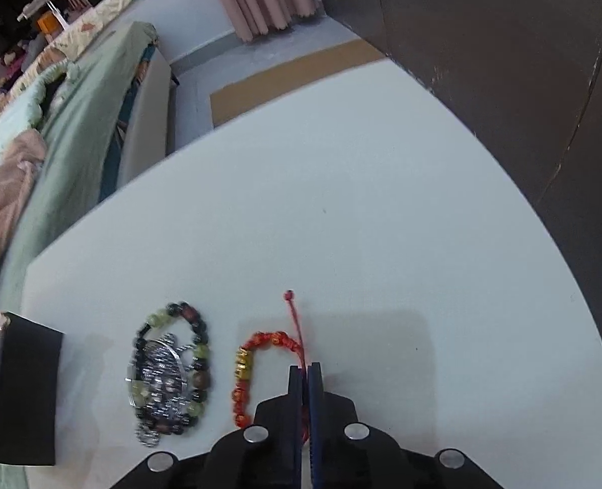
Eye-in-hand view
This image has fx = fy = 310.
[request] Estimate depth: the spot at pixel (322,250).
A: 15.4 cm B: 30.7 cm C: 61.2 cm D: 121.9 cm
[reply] A: 15.4 cm
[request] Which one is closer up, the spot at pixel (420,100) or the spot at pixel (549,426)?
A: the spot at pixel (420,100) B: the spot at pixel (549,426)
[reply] B: the spot at pixel (549,426)
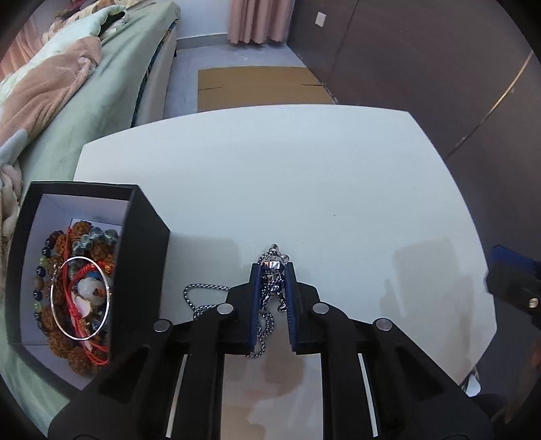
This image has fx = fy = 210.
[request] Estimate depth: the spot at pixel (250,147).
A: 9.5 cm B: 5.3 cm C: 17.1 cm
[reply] C: 17.1 cm
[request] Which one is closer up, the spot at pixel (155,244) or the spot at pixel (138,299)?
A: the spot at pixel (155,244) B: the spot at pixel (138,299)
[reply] B: the spot at pixel (138,299)
